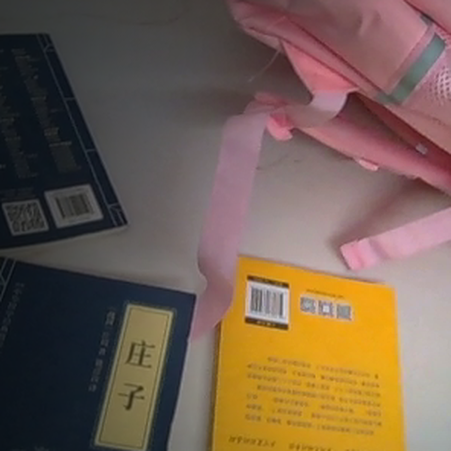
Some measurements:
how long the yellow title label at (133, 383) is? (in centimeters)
9.2 cm.
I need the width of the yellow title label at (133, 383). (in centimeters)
3.1 cm.
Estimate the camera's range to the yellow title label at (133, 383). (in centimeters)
37.1 cm.
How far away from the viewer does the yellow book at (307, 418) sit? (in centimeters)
41.3 cm.
